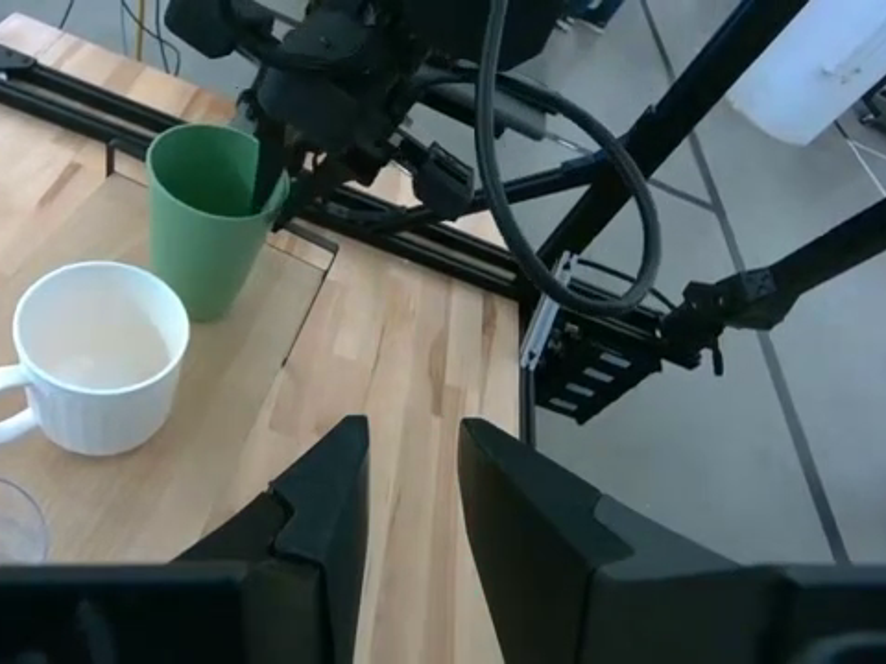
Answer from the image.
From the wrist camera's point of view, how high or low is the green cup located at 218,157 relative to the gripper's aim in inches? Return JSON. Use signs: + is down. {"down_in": -1.1}
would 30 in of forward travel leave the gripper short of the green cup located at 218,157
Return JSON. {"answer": false}
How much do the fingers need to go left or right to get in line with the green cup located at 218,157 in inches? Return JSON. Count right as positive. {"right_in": -5.1}
